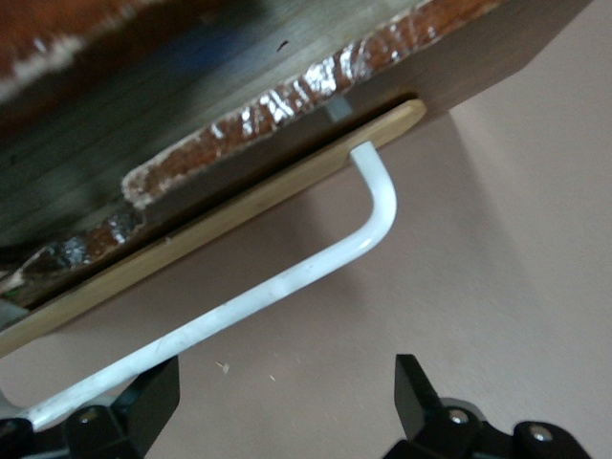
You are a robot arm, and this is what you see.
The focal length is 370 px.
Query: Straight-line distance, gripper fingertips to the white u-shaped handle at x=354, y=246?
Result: 7.7 cm.
